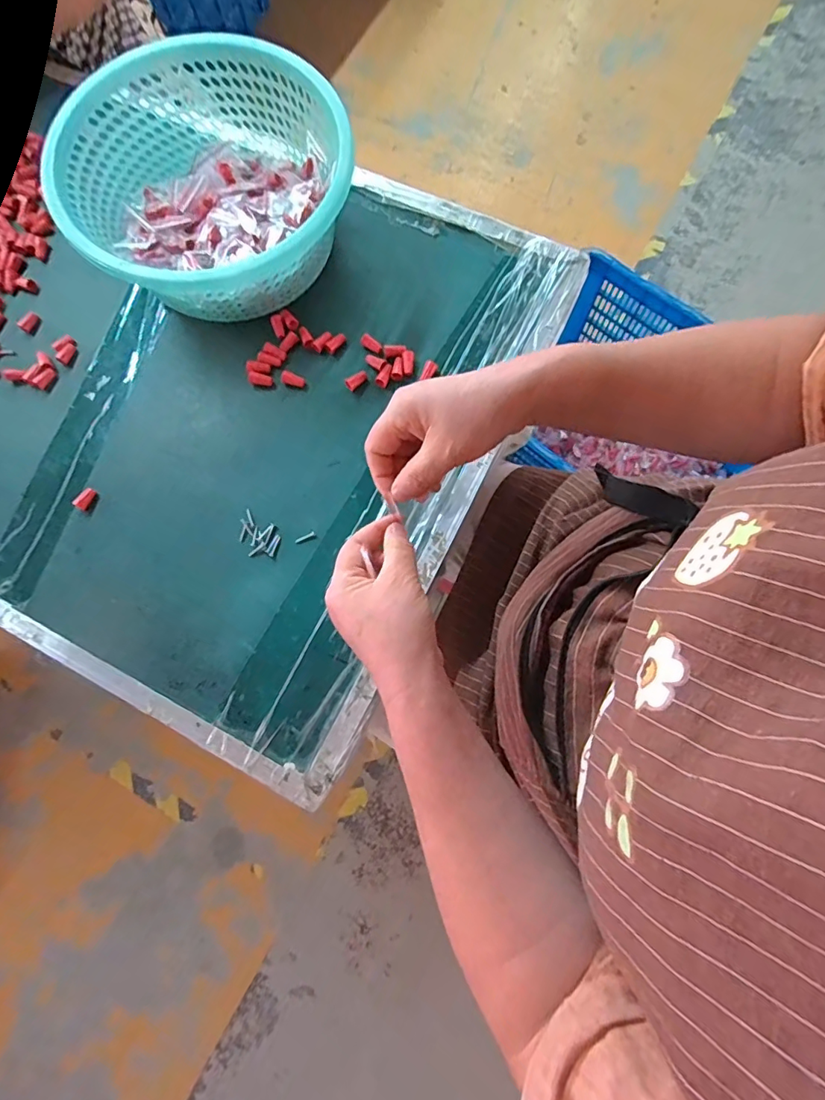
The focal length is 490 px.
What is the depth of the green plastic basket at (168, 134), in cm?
48.8
